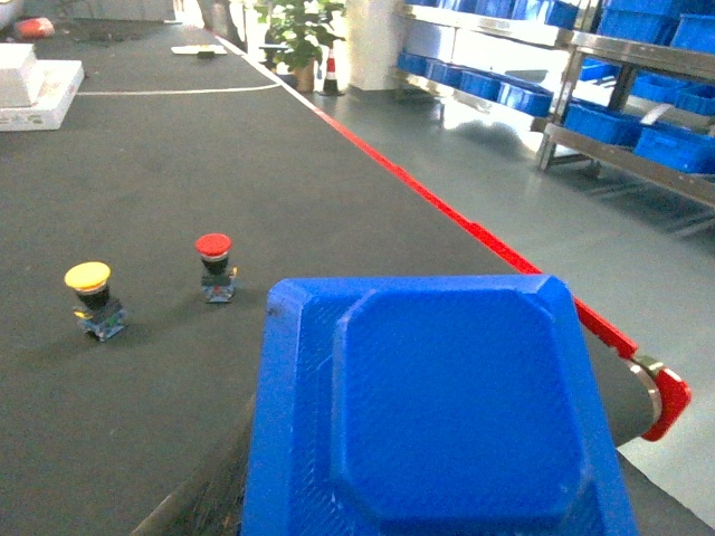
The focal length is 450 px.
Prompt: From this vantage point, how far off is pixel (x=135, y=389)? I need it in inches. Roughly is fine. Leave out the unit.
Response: 17

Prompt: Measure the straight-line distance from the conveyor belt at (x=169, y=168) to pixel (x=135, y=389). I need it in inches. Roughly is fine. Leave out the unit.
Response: 23

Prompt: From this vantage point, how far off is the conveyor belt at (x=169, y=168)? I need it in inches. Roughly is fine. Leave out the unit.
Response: 34

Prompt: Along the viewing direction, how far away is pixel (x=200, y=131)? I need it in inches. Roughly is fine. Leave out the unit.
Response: 42

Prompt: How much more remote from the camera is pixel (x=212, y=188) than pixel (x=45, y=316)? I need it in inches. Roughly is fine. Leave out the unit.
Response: 13

